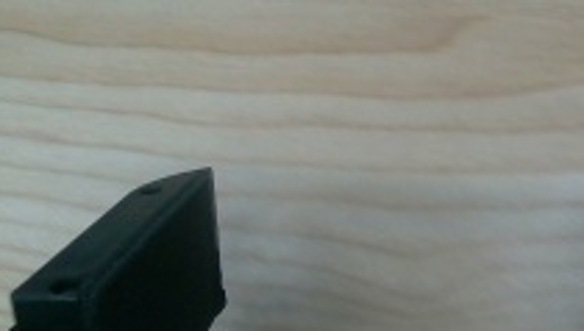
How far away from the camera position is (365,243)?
4.74 inches

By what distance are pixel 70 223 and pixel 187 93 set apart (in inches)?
1.50

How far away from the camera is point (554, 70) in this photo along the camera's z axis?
13.7 centimetres

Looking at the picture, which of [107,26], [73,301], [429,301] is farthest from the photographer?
[107,26]

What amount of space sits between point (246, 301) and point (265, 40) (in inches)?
2.59

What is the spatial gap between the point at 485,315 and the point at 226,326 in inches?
1.91

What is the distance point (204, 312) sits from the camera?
10.2cm

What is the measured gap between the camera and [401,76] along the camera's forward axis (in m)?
0.141

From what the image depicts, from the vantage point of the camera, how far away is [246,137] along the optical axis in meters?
0.137

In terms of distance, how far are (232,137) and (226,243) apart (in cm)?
2.5

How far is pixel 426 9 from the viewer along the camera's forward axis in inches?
5.97

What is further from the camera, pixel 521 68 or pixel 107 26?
pixel 107 26

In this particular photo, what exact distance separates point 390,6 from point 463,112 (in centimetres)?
3.7

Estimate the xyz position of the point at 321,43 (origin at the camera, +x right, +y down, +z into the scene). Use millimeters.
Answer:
(8, -30, 149)

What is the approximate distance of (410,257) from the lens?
118mm

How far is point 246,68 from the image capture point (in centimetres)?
14.8

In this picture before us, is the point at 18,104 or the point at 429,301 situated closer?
the point at 429,301

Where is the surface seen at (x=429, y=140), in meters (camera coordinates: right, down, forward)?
(0.031, -0.006, 0.131)

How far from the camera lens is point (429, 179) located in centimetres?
12.6

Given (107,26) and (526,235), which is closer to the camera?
(526,235)

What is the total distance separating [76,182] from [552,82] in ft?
0.355

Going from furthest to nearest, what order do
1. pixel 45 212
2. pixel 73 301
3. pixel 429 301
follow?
pixel 45 212, pixel 429 301, pixel 73 301

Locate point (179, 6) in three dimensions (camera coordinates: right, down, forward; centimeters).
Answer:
(-2.7, -4.0, 16.1)
